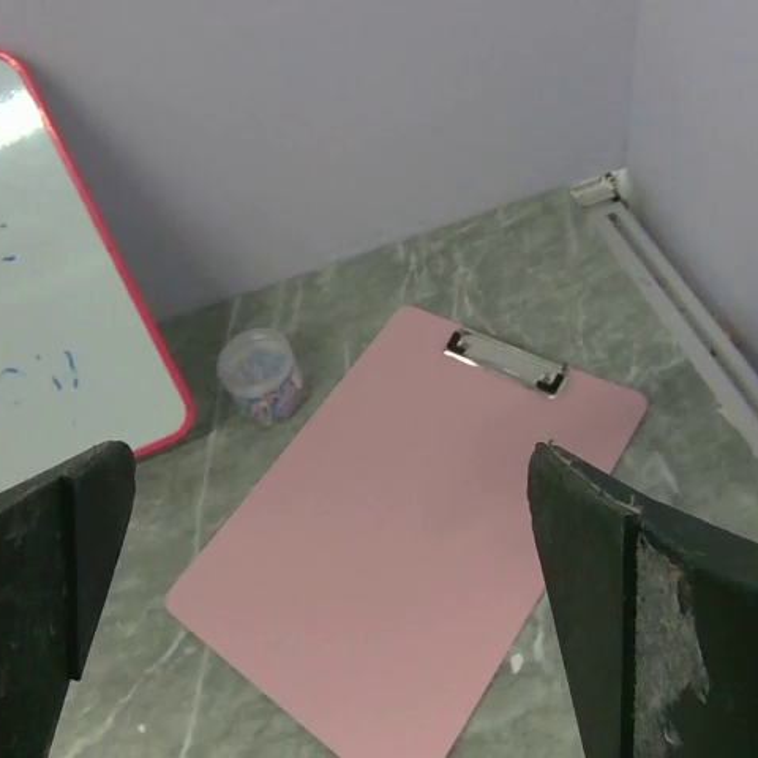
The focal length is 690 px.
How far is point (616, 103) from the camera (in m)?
0.586
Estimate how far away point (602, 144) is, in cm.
61.7
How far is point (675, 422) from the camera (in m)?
0.473
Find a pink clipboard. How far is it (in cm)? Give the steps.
Position in the image: (416, 521)
Endpoints: (286, 711), (487, 367)
Span in the image = √((487 - 286)² + (711 - 367)²) = 398 px
True span ≈ 28.1 cm
Depth = focal length × true span / span in the image = 690 × 28.1 / 398 = 48.7 cm
